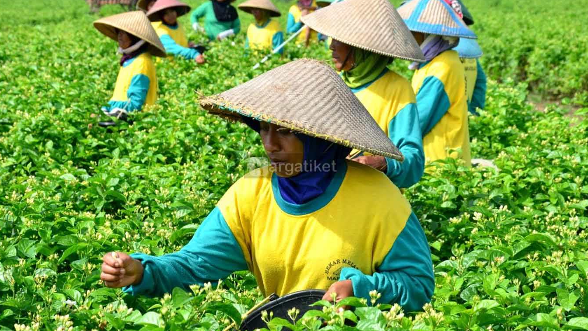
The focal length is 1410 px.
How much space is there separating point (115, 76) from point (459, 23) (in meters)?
7.87

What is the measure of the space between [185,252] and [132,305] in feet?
1.94

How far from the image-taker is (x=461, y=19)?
974 centimetres

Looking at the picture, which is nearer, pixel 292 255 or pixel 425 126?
pixel 292 255

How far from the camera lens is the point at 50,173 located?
8.30 m

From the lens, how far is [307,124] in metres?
4.24

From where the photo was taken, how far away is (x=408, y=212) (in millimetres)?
4520

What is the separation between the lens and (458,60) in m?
8.88

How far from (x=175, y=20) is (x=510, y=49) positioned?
29.4 ft

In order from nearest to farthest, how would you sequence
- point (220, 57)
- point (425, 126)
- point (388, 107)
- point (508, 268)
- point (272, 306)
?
point (272, 306)
point (508, 268)
point (388, 107)
point (425, 126)
point (220, 57)

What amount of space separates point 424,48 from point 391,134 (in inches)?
89.5

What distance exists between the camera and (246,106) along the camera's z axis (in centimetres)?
431

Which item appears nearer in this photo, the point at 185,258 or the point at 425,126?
the point at 185,258

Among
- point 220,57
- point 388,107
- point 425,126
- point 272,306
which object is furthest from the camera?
point 220,57

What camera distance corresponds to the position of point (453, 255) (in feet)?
23.6

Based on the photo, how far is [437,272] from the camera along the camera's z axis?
6.21 m

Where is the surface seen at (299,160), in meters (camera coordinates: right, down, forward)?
(0.02, -0.02, 4.50)

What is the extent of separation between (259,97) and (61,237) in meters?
1.89

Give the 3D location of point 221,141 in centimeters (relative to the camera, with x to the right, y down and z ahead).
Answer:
(-50, -17, 985)

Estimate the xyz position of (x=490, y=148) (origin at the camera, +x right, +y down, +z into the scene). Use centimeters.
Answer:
(176, -15, 1267)

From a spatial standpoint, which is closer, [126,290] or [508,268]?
[126,290]

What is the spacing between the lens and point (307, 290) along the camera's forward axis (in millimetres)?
4140

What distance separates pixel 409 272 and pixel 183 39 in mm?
14311
